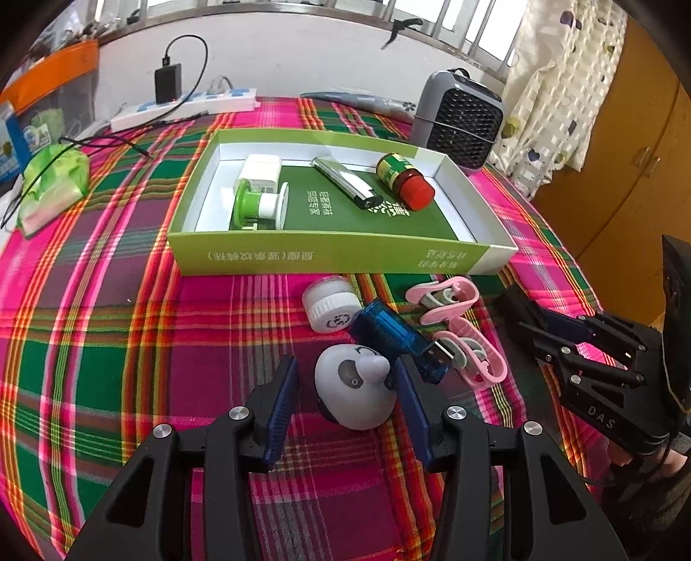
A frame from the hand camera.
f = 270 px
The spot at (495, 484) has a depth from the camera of 10 centimetres.
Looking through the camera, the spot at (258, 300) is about 14 centimetres away.
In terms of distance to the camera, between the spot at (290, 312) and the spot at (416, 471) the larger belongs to the spot at (290, 312).
